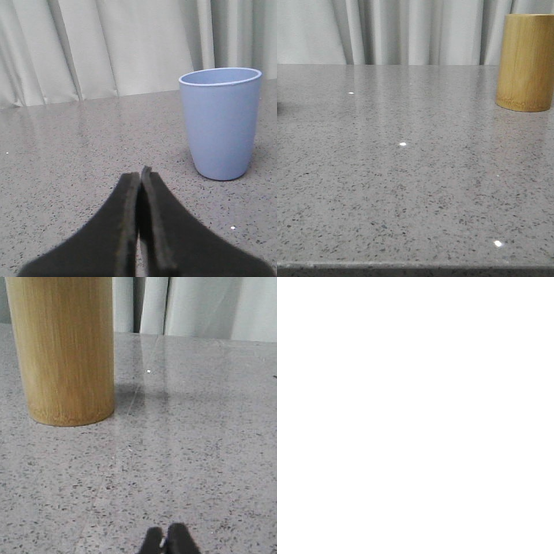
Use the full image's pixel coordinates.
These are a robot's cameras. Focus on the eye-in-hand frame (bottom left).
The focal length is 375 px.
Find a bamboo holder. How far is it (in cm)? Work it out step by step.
Position in the image: (62, 349)
Opposite edges: (16, 351), (113, 351)
Apparent size = 113 - 16 = 97 px
True size ~ 7.8 cm
Distance from the camera = focal length * true size / apparent size = 375 * 7.8 / 97 = 30.2 cm
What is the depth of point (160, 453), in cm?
29.7
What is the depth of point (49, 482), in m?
0.255
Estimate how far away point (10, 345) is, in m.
0.538
